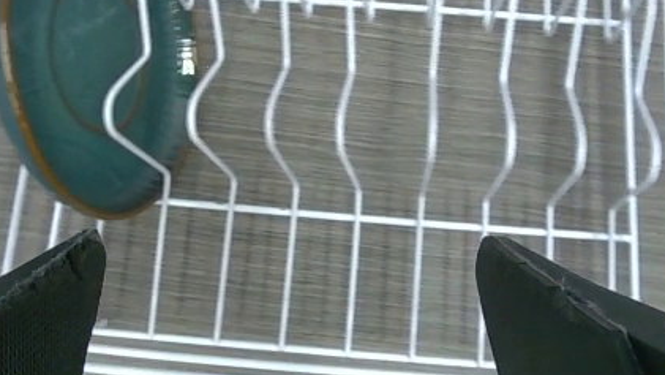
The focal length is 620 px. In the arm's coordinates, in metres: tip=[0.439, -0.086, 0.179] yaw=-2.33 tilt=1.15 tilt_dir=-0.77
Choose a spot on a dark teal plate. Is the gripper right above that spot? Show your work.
Dark teal plate: at (62, 27)
Where the gripper would land: (294, 298)
Gap right in the picture: about -0.089 m
Gap up in the picture: about 0.096 m
Picture right, in the arm's axes = (cos(yaw), sin(yaw)) = (cos(-2.33), sin(-2.33)) = (-0.688, -0.725)
Picture up, in the arm's axes = (-sin(yaw), cos(yaw)) = (0.725, -0.688)
Move = gap right * picture right + gap up * picture up = -0.089 * (-0.688, -0.725) + 0.096 * (0.725, -0.688) = (0.131, -0.002) m
Goal = tip + move = (0.439, -0.086) + (0.131, -0.002) = (0.570, -0.088) m
Distance to move = sqrt(0.131^2 + (-0.002)^2) = 0.131 m
Lined up (within 0.02 m)? 0.131 >= 0.02, so no
